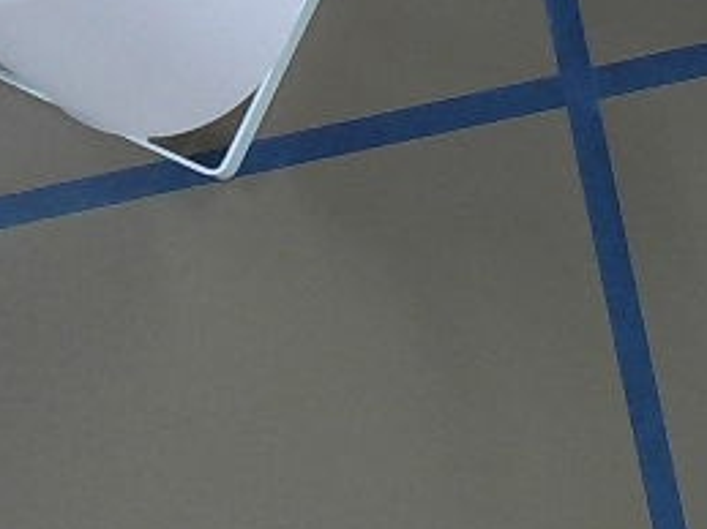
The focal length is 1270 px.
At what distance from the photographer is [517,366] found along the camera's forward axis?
387 mm

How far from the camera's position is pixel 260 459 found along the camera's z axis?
39.7 cm

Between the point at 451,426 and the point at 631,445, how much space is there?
0.06 metres

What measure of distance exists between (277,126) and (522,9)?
0.08m

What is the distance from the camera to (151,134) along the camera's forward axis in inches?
12.30

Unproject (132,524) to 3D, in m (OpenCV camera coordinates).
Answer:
(-0.069, 0.082, 0.403)

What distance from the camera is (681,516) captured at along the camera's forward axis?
0.38 meters

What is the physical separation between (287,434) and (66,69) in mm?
160

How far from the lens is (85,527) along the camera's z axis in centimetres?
40.5

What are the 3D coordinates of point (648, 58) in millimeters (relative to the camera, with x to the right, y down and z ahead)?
(90, -63, 384)

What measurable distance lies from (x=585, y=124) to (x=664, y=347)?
0.07 meters

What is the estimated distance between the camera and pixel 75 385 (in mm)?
406

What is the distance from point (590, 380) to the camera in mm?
384

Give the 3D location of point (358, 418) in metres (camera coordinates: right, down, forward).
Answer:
(0.002, 0.048, 0.394)

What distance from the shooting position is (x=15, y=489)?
408 millimetres

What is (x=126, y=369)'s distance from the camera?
0.40m
